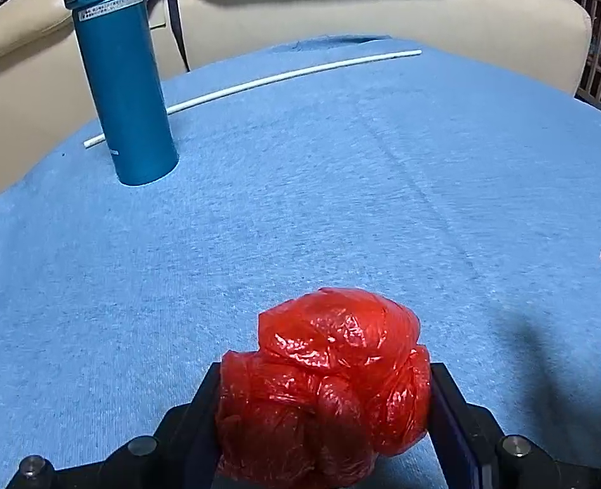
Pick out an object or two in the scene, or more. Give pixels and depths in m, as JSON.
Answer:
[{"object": "red bag", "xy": [326, 394], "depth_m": 0.090}, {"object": "table", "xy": [389, 191], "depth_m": 0.307}, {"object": "blue bottle", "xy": [123, 71], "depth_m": 0.274}]

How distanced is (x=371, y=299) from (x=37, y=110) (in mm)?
857

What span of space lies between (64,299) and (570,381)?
0.34 m

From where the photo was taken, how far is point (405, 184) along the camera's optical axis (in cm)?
31.4

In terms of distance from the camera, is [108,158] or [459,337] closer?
[459,337]

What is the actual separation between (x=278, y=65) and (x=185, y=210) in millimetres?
365

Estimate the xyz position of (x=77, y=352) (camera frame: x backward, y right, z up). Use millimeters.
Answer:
(-209, -142, -65)

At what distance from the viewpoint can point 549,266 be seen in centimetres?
24.0

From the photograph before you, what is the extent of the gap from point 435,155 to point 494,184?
64mm

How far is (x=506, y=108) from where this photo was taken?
44.4cm

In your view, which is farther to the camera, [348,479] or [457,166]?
[457,166]

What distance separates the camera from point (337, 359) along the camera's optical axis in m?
0.10

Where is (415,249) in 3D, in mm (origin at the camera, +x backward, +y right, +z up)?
(-258, 78, -3)

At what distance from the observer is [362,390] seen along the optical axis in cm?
9.4

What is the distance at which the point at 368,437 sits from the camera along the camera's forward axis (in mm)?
89

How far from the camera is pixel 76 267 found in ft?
0.87

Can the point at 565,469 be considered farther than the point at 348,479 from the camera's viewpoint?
No

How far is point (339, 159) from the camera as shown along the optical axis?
13.61 inches
